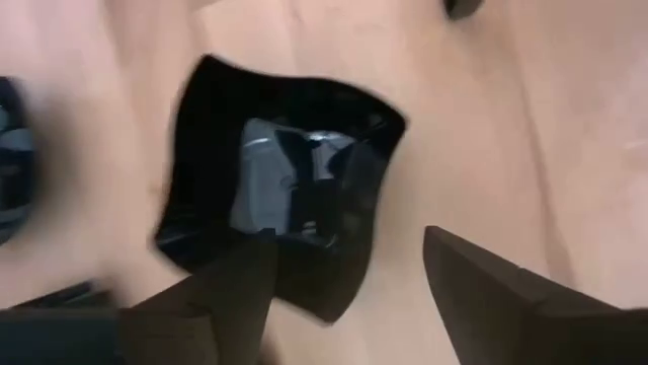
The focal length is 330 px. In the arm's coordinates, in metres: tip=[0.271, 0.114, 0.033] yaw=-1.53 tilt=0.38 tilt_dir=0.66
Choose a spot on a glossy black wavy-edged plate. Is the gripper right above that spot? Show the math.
Glossy black wavy-edged plate: pixel (278, 198)
Spot straight below the gripper: (354, 239)
Error right in the picture ≈ -0.025 m
Error up in the picture ≈ 0.013 m
Picture right, in the arm's axes = (cos(yaw), sin(yaw)) = (cos(-1.53), sin(-1.53)) = (0.041, -0.999)
Picture up, in the arm's axes = (-sin(yaw), cos(yaw)) = (0.999, 0.041)
Move = error right * picture right + error up * picture up = -0.025 * (0.041, -0.999) + 0.013 * (0.999, 0.041) = (0.012, 0.026) m
Target = tip + move = (0.271, 0.114) + (0.012, 0.026) = (0.283, 0.140) m
Length of the move = sqrt(0.012^2 + 0.026^2) = 0.029 m
Lined up (within 0.02 m)? 0.029 >= 0.02, so no
